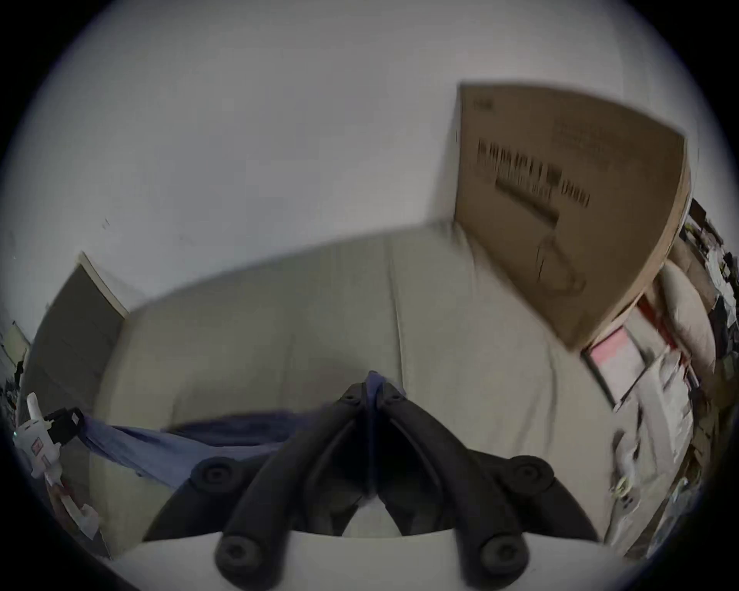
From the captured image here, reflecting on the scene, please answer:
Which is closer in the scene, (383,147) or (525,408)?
(525,408)

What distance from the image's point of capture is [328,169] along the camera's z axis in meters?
0.53

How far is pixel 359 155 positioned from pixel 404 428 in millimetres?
628

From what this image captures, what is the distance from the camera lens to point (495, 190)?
0.48m

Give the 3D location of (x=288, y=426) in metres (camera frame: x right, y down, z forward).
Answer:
(-0.123, 0.198, 0.282)

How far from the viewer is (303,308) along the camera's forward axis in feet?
1.48

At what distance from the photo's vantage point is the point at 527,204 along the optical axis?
1.275ft

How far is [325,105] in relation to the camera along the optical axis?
1.319ft

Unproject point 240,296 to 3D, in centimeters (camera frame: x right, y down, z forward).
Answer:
(-32.9, 0.2, 49.7)

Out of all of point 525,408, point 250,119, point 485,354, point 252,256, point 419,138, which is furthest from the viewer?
point 252,256

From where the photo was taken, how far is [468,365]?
0.33 meters

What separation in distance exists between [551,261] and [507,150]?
28.4 centimetres

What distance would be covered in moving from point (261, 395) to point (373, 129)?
26.09 inches

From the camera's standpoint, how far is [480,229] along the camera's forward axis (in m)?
0.59

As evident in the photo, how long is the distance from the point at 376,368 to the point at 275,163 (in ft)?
1.82

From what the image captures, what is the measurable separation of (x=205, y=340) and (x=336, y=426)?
0.50 metres

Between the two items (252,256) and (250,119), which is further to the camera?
(252,256)

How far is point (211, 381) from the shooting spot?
1.117 feet

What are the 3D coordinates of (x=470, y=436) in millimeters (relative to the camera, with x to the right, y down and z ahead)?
(145, 203, 253)

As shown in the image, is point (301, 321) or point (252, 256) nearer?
point (301, 321)

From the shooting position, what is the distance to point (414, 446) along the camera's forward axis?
2.41 inches

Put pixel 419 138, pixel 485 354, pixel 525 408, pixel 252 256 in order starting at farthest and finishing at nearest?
pixel 252 256
pixel 419 138
pixel 485 354
pixel 525 408

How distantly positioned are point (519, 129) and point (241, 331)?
76.7 cm
